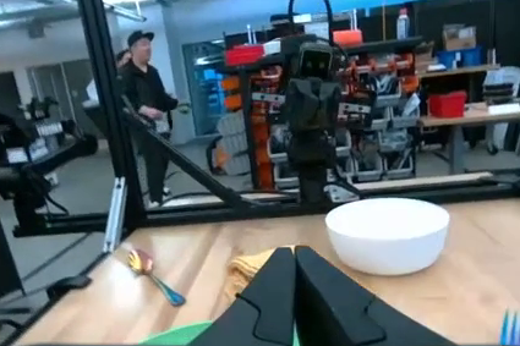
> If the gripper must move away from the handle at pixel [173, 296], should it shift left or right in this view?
Right.
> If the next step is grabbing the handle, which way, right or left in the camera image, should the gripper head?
Left.
